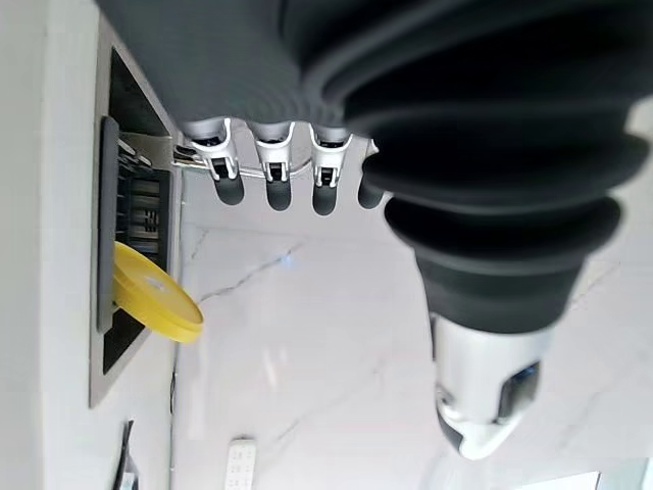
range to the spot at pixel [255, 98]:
78mm
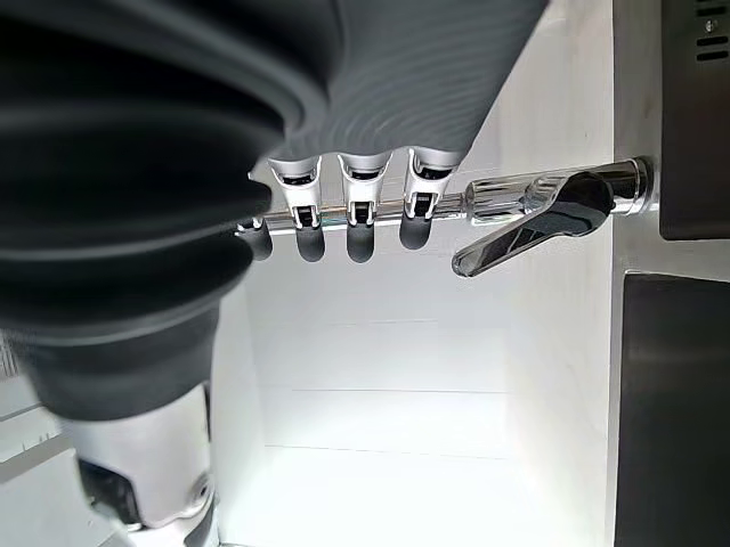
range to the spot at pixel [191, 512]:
75mm
